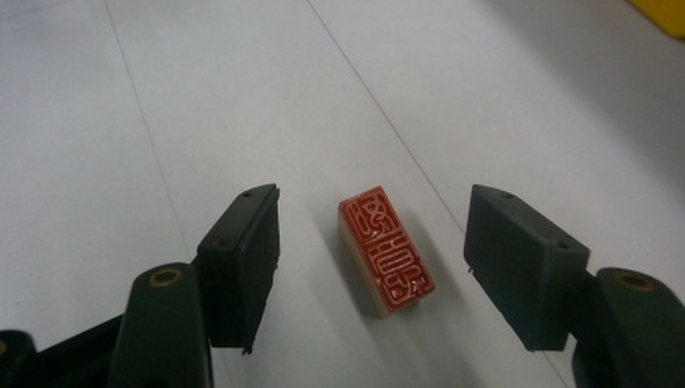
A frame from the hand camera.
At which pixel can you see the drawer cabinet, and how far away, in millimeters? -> can't see any drawer cabinet
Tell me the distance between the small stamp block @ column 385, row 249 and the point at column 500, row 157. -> about 72 mm
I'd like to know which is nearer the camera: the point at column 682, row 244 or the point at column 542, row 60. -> the point at column 682, row 244
